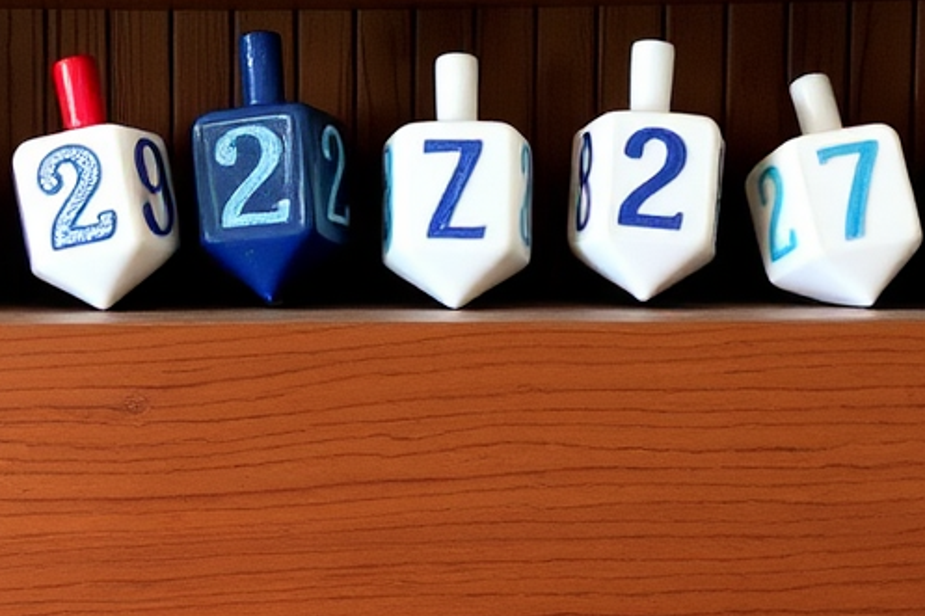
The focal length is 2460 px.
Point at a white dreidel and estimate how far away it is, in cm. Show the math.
Location: (648, 183)
Opposite edges: (639, 298), (656, 41)
Size in the image = √((656 − 639)² + (298 − 41)²) = 258 px
True size ≈ 14.4 cm
Depth = focal length × true size ÷ size in the image = 2460 × 14.4 ÷ 258 = 137.3 cm
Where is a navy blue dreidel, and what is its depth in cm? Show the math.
Location: (268, 177)
Opposite edges: (257, 32), (276, 298)
Size in the image = √((276 − 257)² + (298 − 32)²) = 267 px
True size ≈ 15.0 cm
Depth = focal length × true size ÷ size in the image = 2460 × 15.0 ÷ 267 = 138.2 cm
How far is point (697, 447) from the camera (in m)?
1.345
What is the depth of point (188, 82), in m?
1.495
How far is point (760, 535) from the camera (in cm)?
134.9
